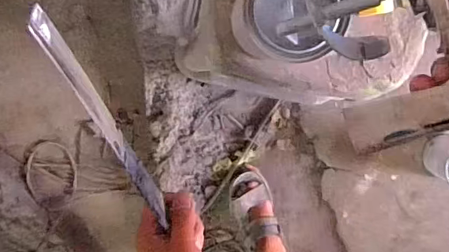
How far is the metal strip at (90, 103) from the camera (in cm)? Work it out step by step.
Edges: (30, 10), (168, 218)
True span: about 20.1 cm
Span in pixels = sqrt((168 - 30)^2 + (218 - 10)^2) = 250 px
Focal length: about 430 px
Depth = focal length * true span / span in pixels = 430 * 20.1 / 250 = 34.6 cm
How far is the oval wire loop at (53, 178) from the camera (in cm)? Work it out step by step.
Edges: (50, 139), (50, 209)
True span: about 18.6 cm
Span in pixels = 209 - 139 = 70 px
Depth = focal length * true span / span in pixels = 430 * 18.6 / 70 = 114.3 cm
